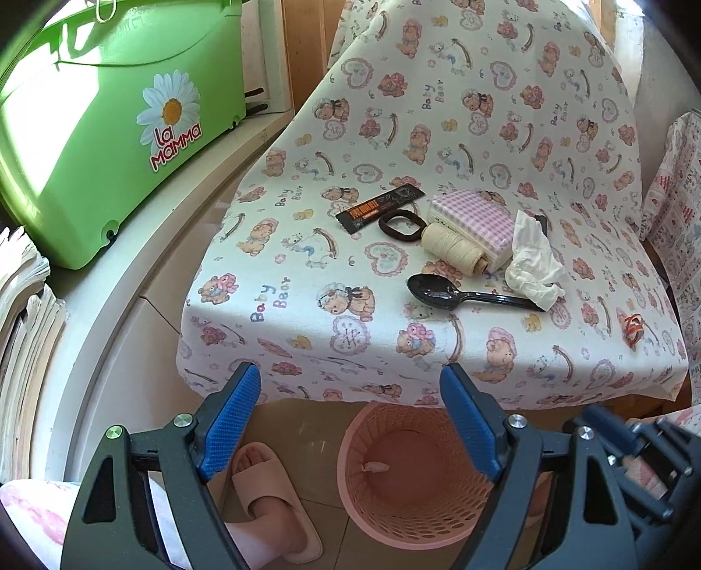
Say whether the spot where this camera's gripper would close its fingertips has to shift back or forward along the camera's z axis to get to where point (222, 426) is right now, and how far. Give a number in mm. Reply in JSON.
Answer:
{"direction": "back", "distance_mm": 59}

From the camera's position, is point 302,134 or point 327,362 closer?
point 327,362

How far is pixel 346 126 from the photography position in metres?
0.25

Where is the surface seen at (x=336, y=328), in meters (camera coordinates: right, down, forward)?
(-0.008, 0.022, 0.165)

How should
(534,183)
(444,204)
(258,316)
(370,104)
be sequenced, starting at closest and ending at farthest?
1. (258,316)
2. (444,204)
3. (370,104)
4. (534,183)

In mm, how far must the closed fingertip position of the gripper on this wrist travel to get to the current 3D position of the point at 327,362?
52

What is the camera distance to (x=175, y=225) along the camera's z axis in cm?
23.4

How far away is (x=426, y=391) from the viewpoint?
180 millimetres

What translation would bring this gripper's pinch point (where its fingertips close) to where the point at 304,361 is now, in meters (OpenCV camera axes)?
(-0.031, 0.015, 0.056)

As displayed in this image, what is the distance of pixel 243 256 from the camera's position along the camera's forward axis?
206 millimetres

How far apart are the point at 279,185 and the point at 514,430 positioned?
291 millimetres

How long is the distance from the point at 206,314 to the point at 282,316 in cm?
6.3

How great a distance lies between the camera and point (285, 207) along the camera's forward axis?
9.68 inches

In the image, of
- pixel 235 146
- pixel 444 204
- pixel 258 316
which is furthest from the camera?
pixel 235 146

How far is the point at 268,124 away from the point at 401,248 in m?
0.34

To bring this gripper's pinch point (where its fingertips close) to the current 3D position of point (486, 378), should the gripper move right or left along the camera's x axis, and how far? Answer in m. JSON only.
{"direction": "right", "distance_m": 0.093}

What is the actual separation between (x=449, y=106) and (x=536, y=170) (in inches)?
5.57

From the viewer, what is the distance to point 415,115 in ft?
0.81

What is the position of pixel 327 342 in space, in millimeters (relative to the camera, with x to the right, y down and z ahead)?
(-13, 31, 165)

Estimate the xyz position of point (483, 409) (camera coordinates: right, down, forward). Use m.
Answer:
(0.046, 0.040, 0.078)

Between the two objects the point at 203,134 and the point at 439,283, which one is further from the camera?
the point at 203,134

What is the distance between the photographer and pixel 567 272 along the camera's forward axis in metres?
0.19

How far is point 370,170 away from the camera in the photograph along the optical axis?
0.920 ft

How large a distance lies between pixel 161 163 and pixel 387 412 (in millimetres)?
469

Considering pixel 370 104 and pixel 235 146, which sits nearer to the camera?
pixel 370 104

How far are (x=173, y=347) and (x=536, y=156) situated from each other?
1.614 feet

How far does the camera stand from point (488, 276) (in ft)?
0.62
